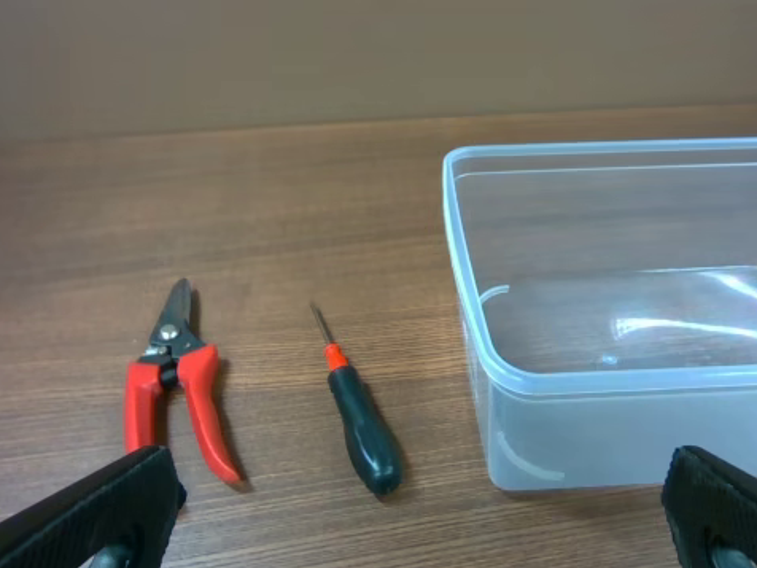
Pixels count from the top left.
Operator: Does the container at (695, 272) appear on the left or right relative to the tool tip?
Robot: right
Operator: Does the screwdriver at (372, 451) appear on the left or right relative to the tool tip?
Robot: left
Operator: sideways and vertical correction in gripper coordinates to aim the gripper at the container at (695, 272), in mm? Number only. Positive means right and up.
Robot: (198, -84)
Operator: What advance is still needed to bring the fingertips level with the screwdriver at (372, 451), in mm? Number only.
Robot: 117
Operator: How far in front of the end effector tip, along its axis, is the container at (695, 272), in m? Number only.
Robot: 0.273
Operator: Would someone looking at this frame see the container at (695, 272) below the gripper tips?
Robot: no
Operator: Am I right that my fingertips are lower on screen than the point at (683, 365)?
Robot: yes
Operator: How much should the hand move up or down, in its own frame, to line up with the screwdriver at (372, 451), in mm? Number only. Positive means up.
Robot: -107
